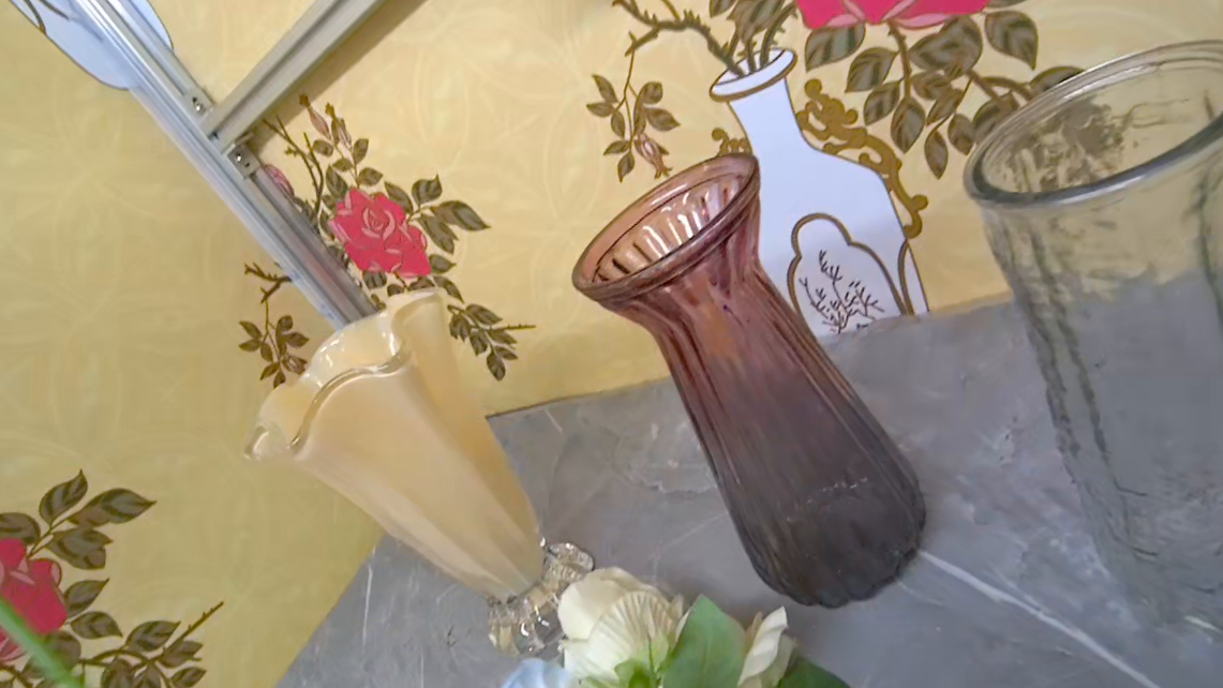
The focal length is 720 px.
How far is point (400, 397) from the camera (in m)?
0.41
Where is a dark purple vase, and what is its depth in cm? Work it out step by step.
Position in the image: (806, 462)
Edge pixels: (650, 192), (854, 599)
Size in pixels = sqrt((854 - 650)^2 + (599 - 192)^2) = 455 px
Physical size: about 22.6 cm
Distance from the camera = focal length * physical size / size in pixels = 720 * 22.6 / 455 = 35.8 cm
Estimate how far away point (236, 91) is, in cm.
69.9
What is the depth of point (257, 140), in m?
0.78
